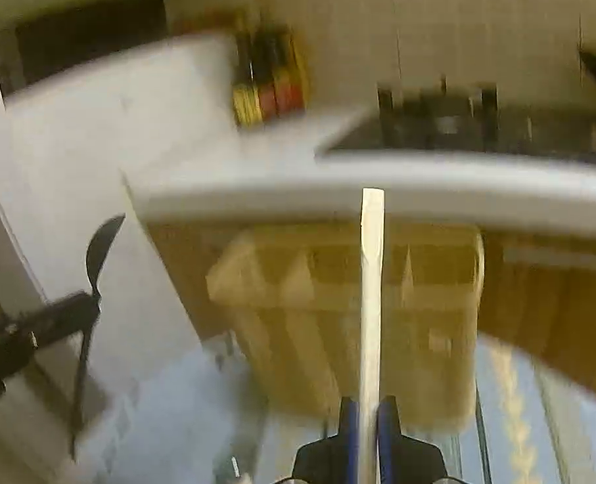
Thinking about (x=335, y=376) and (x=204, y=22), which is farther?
(x=204, y=22)

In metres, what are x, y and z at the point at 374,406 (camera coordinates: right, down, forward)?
(0.022, 0.049, 0.112)

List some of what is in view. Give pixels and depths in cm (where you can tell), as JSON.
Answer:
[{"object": "tan slotted utensil basket", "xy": [304, 308], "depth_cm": 26.1}, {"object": "pale chopstick", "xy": [371, 294], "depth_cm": 13.0}, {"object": "spoon", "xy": [98, 254]}, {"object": "hob", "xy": [533, 136], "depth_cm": 54.0}]

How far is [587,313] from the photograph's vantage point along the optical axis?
44.3 cm

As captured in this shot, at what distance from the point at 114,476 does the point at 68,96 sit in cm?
57.4

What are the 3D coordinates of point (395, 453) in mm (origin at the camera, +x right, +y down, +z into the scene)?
(22, 49, 83)

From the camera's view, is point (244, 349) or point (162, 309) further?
point (162, 309)

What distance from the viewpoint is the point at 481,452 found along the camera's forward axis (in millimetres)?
260

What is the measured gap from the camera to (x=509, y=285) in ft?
1.582

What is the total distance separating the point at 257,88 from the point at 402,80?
0.363 meters

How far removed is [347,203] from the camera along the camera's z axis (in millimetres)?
527

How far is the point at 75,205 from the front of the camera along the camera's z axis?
2.005 feet

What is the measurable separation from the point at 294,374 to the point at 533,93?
885 mm

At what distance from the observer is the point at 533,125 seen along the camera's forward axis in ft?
1.996

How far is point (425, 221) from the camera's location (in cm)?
48.6

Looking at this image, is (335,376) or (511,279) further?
(511,279)

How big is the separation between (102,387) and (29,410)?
0.311 meters

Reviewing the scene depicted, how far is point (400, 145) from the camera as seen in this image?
597mm
